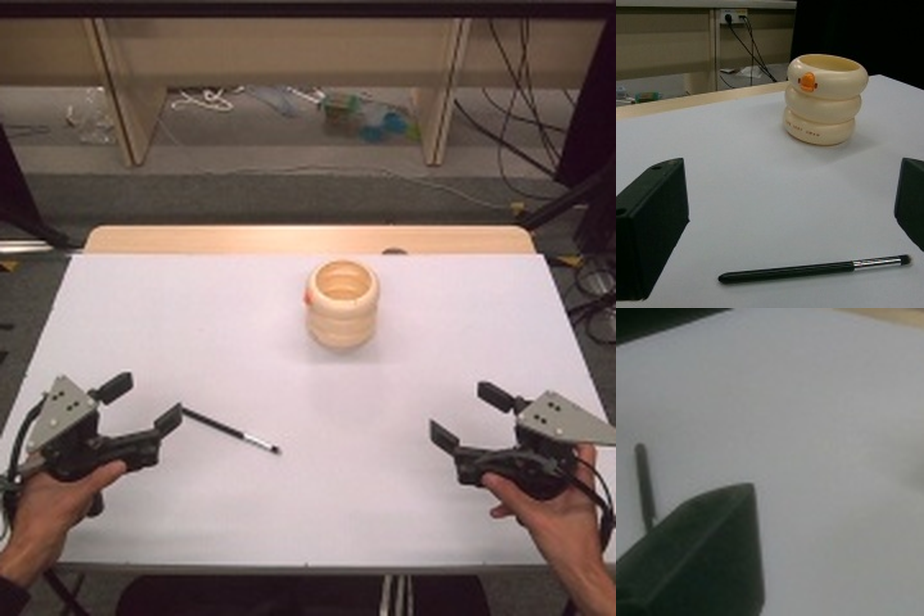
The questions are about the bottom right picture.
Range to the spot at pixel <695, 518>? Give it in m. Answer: Approximately 0.088 metres
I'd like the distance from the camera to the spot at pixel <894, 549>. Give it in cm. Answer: Approximately 29.1 centimetres
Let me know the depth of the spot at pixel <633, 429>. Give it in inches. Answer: Approximately 18.2 inches
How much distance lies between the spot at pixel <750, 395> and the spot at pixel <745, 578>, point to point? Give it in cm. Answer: Approximately 39.5 centimetres
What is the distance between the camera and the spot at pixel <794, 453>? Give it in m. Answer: Approximately 0.393 metres
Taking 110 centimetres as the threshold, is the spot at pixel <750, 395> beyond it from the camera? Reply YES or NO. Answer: NO
